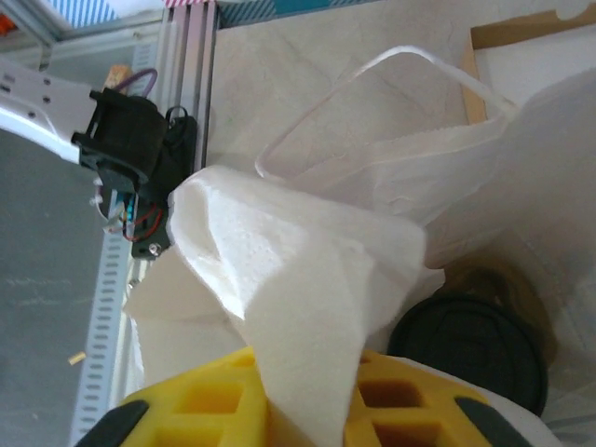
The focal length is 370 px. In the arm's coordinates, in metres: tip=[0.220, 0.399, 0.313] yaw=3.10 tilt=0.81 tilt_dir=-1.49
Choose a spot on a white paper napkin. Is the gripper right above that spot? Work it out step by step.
White paper napkin: pixel (298, 270)
Spot straight below the gripper: (299, 362)
Gap right in the picture ≈ 0.004 m
Gap up in the picture ≈ 0.016 m
Picture right, in the arm's axes = (cos(yaw), sin(yaw)) = (cos(3.10), sin(3.10)) = (-0.999, 0.042)
Picture up, in the arm's axes = (-sin(yaw), cos(yaw)) = (-0.042, -0.999)
Move = gap right × picture right + gap up × picture up = 0.004 × (-0.999, 0.042) + 0.016 × (-0.042, -0.999) = (-0.005, -0.016) m
Target = tip + move = (0.220, 0.399) + (-0.005, -0.016) = (0.215, 0.383) m
Distance to move = √((-0.005)² + (-0.016)²) = 0.017 m
Lined up (within 0.02 m)? 0.017 < 0.02, so yes
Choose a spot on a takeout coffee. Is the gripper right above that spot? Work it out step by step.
Takeout coffee: pixel (470, 345)
Spot straight below the gripper: (299, 362)
Gap right in the picture ≈ 0.083 m
Gap up in the picture ≈ 0.006 m
Picture right, in the arm's axes = (cos(yaw), sin(yaw)) = (cos(3.10), sin(3.10)) = (-0.999, 0.042)
Picture up, in the arm's axes = (-sin(yaw), cos(yaw)) = (-0.042, -0.999)
Move = gap right × picture right + gap up × picture up = 0.083 × (-0.999, 0.042) + 0.006 × (-0.042, -0.999) = (-0.083, -0.003) m
Target = tip + move = (0.220, 0.399) + (-0.083, -0.003) = (0.137, 0.396) m
Distance to move = √((-0.083)² + (-0.003)²) = 0.083 m
Lined up (within 0.02 m)? 0.083 ≥ 0.02, so no
